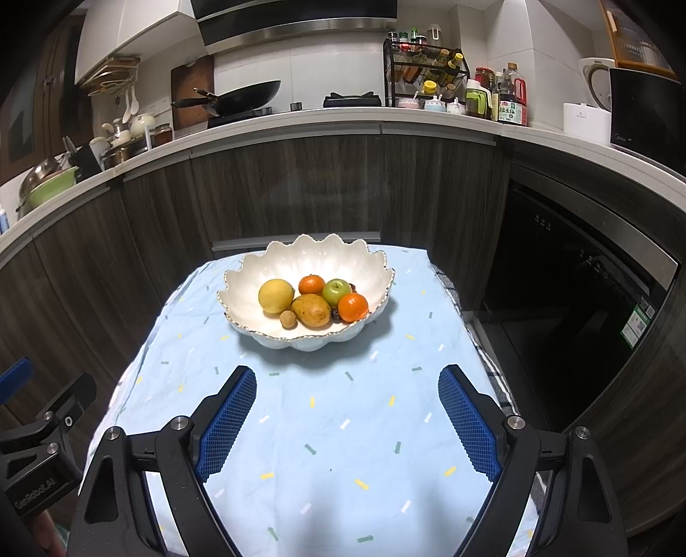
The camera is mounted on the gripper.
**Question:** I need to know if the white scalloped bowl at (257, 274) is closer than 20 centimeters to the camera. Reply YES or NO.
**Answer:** NO.

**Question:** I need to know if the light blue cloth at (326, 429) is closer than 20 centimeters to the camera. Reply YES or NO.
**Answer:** NO.

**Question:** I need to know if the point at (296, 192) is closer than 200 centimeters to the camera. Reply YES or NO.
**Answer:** YES.

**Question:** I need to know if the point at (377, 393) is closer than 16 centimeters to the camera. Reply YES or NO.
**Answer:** NO.

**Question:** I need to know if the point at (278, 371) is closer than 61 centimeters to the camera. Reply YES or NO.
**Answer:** YES.

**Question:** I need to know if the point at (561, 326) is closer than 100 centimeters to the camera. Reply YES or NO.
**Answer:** YES.

